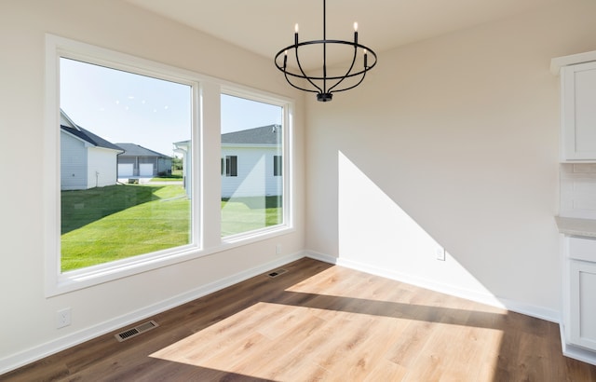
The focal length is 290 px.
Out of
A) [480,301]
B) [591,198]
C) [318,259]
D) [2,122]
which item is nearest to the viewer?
[2,122]

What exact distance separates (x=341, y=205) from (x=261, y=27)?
8.08 feet

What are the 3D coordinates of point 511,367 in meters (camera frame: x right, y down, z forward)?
(1.52, 1.26, 2.09)

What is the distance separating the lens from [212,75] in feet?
10.9

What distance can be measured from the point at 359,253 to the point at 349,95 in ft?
7.15

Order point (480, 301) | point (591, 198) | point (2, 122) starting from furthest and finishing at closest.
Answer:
point (480, 301), point (591, 198), point (2, 122)

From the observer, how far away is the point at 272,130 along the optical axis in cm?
434

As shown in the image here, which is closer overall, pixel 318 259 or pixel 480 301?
pixel 480 301

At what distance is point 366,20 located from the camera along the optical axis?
2.91 m

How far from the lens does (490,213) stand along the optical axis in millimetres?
2988

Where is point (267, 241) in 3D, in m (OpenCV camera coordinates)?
(-0.42, 0.70, 4.07)

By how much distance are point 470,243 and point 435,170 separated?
0.87m

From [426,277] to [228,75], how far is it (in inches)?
131

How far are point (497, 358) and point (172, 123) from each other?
3571 millimetres

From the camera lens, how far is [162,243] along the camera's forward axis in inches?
122

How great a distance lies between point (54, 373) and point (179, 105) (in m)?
2.50

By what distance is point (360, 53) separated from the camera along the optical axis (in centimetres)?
374

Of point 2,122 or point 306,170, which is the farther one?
point 306,170

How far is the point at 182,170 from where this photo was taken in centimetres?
324

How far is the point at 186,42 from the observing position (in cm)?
307

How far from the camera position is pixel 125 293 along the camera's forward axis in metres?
2.67

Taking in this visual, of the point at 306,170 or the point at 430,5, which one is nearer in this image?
the point at 430,5

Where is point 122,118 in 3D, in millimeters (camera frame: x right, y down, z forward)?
(-1656, -681, 2773)
